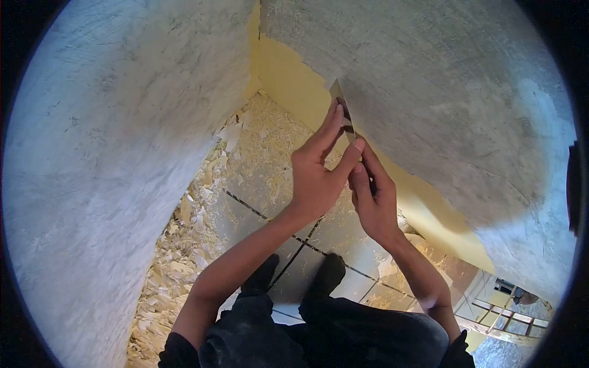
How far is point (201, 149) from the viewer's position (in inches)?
15.21

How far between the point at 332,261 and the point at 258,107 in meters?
0.510

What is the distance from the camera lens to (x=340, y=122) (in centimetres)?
21.9

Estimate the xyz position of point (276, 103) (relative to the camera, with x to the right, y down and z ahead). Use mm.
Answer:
(-42, -230, 473)

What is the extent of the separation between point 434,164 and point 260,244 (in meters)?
0.285

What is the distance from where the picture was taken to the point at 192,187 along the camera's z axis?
46.7cm

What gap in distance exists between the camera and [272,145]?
19.63 inches

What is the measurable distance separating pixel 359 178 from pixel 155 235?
49.3 centimetres

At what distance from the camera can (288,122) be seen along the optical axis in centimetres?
48.5

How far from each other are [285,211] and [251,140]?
0.954ft

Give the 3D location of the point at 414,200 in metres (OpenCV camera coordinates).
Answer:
(0.281, 0.028, 0.369)

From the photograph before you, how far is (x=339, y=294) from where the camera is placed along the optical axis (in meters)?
0.579

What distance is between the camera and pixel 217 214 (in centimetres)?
50.0

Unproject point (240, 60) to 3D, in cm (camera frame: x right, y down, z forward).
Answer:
(-7.9, -19.6, 23.3)

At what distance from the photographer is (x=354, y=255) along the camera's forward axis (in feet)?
1.917

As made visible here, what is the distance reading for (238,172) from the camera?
494mm

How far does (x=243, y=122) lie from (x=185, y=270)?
477mm
